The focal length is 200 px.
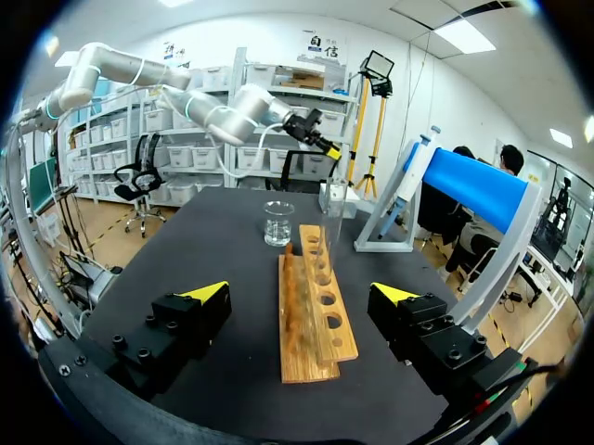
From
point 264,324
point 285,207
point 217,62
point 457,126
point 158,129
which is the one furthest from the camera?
point 457,126

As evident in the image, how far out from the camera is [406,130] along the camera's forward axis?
211.5 cm

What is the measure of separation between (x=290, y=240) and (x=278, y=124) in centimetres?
34.6

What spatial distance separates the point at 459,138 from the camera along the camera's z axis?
7.000 ft

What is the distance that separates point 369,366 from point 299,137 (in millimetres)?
575

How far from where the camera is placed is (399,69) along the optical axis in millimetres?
1753

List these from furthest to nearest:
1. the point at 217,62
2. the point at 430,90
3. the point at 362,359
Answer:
the point at 430,90 → the point at 217,62 → the point at 362,359

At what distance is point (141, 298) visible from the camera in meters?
0.222

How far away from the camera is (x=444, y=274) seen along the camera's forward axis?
1.395m

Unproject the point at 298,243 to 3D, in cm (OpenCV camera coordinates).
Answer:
(-0.6, 6.0, 44.3)

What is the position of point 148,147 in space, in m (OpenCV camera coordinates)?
(-1.490, -0.679, 1.404)

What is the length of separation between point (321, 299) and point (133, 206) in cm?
291.6

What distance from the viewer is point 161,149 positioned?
64.56 inches

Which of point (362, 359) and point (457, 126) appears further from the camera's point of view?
point (457, 126)

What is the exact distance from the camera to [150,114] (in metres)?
1.412

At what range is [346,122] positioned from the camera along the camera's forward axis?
1826 mm

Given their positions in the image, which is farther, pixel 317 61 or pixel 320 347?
pixel 317 61

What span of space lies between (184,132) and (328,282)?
204.4cm

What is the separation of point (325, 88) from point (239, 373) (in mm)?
2432

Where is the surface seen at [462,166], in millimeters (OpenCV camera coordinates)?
(234, -73, 204)

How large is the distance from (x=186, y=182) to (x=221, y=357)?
7.270 ft

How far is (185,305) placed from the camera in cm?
6.5

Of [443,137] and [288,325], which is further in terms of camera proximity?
[443,137]
